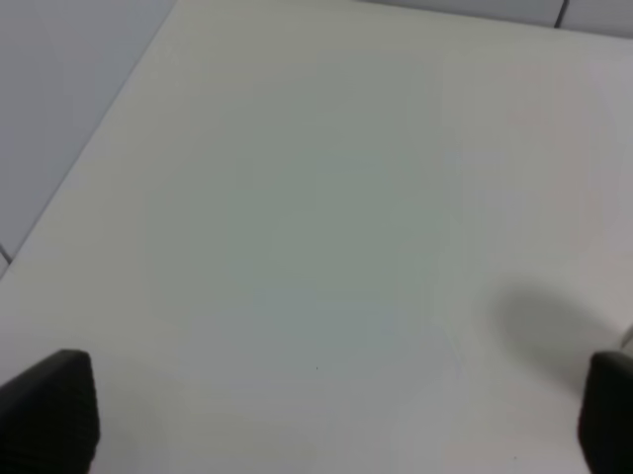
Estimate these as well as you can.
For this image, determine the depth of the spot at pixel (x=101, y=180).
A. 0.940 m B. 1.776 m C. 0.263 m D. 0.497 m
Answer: D
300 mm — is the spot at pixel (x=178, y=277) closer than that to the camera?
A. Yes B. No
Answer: B
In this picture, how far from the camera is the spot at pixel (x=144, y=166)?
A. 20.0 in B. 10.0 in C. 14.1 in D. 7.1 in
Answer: A
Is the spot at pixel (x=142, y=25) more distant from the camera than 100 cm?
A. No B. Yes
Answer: A
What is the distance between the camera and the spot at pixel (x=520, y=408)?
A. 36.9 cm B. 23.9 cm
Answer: A
